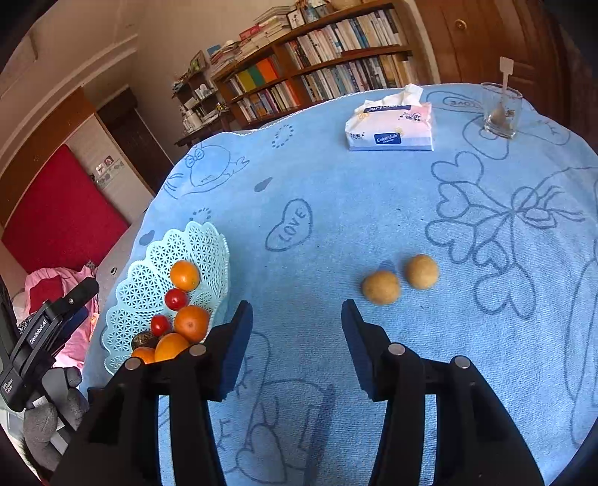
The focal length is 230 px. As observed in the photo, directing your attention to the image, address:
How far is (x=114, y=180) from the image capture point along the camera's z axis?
2.580 metres

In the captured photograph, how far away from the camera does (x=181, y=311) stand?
0.202m

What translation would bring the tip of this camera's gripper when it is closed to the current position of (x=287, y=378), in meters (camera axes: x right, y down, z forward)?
(-0.009, 0.067, 0.029)

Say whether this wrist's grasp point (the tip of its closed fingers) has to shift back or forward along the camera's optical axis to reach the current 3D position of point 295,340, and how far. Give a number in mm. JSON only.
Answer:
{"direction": "forward", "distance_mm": 49}

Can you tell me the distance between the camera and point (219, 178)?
1.458 ft

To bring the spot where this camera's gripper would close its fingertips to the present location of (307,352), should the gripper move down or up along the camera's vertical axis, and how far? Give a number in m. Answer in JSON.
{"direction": "down", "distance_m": 0.047}

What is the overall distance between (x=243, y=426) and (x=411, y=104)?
0.412 meters

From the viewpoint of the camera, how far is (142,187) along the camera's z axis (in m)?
2.942

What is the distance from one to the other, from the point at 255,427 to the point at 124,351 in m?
0.194

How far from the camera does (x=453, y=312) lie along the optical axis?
0.449ft

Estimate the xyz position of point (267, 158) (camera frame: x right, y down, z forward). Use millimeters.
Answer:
(-58, -171, 425)

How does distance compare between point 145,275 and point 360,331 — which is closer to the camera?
point 360,331

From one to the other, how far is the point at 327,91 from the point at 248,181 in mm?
1216

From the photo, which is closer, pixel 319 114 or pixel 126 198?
pixel 319 114

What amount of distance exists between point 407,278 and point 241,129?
2208mm

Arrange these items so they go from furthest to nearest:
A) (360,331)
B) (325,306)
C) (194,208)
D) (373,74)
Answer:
1. (373,74)
2. (194,208)
3. (325,306)
4. (360,331)

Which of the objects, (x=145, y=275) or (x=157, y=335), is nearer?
(x=157, y=335)

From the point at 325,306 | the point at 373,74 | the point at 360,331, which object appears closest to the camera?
the point at 360,331

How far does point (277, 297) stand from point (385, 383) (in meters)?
0.160

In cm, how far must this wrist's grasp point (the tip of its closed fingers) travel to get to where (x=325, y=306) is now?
6.5

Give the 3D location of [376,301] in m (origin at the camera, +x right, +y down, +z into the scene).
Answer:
(0.059, 0.041, 0.161)

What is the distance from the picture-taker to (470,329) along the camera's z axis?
0.399 feet

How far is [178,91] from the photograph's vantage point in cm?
208.6

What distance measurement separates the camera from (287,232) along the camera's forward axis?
0.263 metres

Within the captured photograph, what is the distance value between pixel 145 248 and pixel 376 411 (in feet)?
1.256

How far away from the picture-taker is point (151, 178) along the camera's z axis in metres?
4.485

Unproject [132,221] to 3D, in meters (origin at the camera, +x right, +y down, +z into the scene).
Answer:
(-2.552, -0.373, 2.883)
